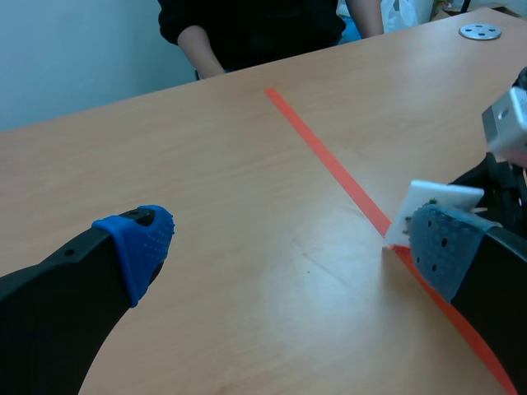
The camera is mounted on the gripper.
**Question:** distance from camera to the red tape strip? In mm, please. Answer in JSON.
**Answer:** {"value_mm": 381}

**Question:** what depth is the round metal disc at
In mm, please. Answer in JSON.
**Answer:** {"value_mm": 652}

